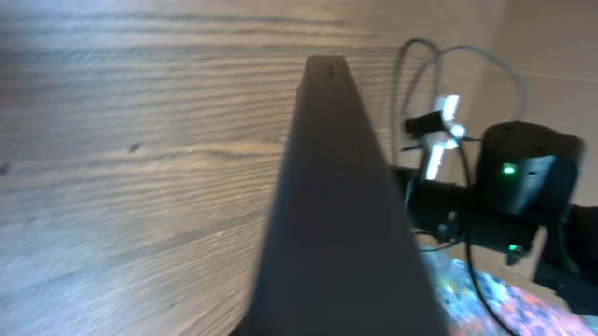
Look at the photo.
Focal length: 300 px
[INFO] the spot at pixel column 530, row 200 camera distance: 24.8 cm
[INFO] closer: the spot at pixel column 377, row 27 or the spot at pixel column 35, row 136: The spot at pixel column 35, row 136
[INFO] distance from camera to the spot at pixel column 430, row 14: 45.8 cm
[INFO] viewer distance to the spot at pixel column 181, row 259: 24.5 cm
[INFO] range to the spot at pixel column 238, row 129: 24.6 cm
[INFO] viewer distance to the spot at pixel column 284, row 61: 26.0 cm
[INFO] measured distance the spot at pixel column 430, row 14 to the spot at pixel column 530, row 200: 33.5 cm
